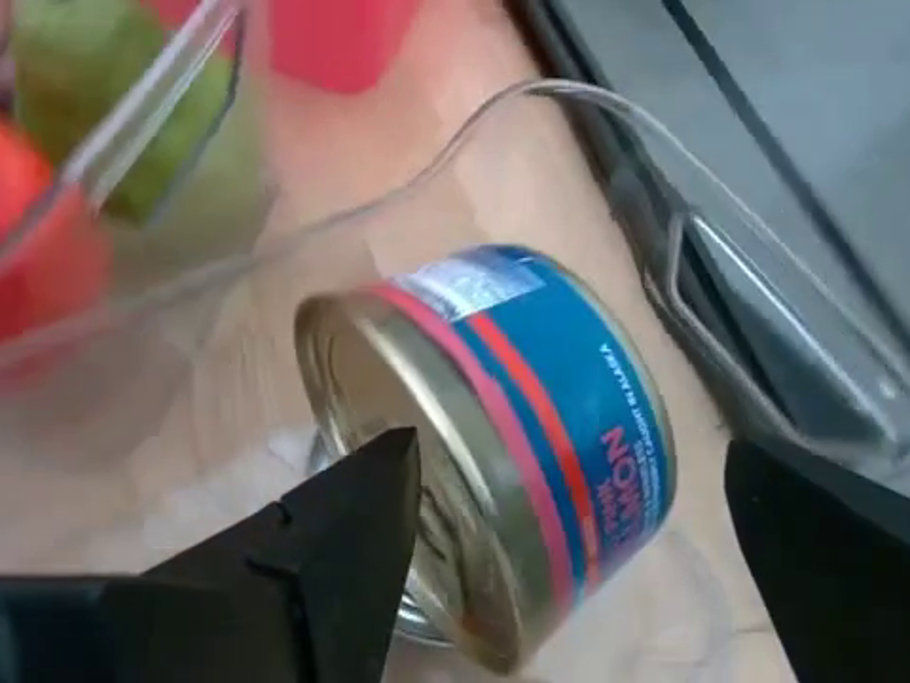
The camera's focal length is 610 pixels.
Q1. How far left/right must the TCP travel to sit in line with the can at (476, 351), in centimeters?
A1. left: 1.6

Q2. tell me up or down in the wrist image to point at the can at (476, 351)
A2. up

